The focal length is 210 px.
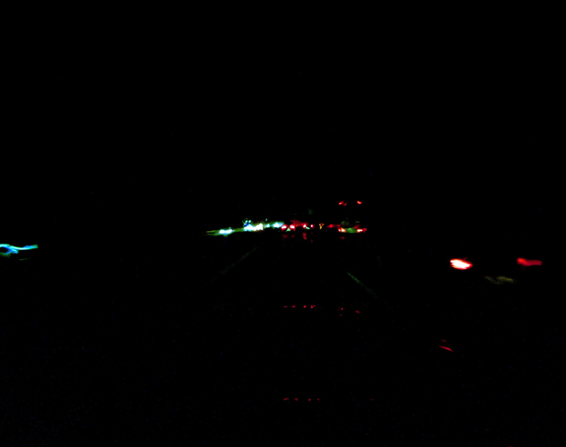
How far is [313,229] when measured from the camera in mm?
39549

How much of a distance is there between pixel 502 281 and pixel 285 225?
2725cm

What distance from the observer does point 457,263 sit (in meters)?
3.64

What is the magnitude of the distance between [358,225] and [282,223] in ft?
34.1

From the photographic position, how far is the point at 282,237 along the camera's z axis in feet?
97.8

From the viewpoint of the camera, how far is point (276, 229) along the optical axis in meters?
29.9

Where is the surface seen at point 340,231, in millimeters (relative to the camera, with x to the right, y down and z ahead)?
(6364, 1132, 25080)

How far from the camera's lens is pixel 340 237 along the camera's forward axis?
82.1ft

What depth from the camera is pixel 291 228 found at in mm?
29848

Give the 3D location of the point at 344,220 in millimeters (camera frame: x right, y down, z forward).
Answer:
(6746, -257, 24967)

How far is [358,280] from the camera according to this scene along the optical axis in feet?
18.6

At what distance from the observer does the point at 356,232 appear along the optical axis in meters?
25.0

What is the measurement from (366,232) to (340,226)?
3.08 metres

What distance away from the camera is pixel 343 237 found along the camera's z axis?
24882 millimetres

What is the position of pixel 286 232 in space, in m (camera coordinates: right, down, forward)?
(-0.04, 1.40, 29.92)
